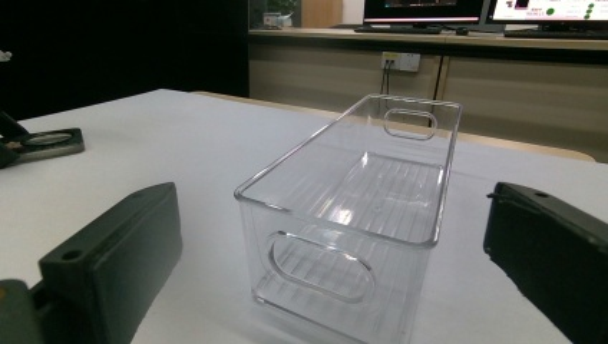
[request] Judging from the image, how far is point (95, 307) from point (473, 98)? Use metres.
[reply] Around 1.56 m
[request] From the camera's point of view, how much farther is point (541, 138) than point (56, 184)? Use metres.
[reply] Around 0.98 m
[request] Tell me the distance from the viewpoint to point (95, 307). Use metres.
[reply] Around 0.05 m
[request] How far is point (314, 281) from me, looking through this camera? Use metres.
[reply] Around 0.20 m
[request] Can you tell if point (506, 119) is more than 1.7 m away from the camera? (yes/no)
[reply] No
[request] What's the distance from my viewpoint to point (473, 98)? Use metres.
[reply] Around 1.36 m
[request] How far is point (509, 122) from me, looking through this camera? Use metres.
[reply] Around 1.33 m
